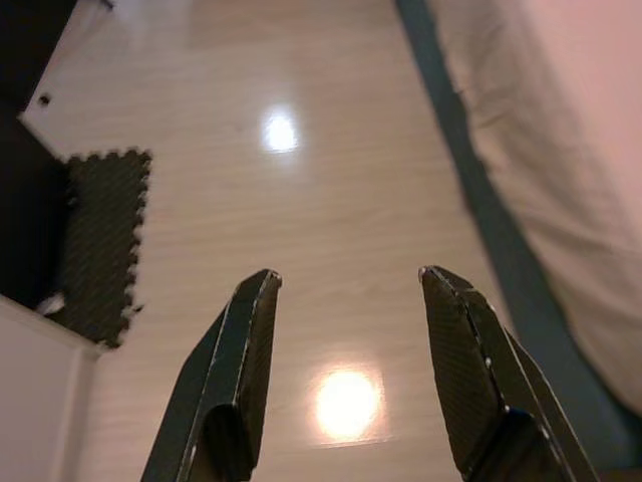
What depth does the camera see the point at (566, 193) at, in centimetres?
59.0
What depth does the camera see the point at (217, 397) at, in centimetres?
6.7
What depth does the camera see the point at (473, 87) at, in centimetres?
81.4
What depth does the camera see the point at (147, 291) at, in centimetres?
96.1
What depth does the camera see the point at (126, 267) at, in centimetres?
98.5
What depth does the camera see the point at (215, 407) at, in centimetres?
6.6
